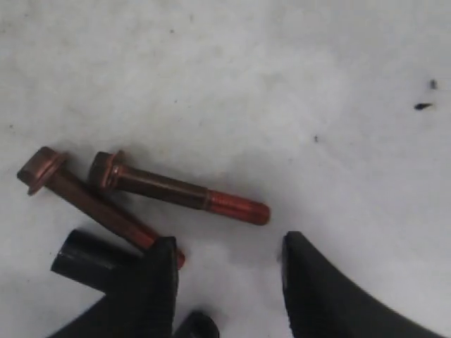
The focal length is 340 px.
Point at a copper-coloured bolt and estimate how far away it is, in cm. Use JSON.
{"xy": [108, 172], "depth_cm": 12.7}
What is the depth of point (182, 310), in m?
0.163
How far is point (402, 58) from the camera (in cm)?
13.5
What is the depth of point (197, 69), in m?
0.130
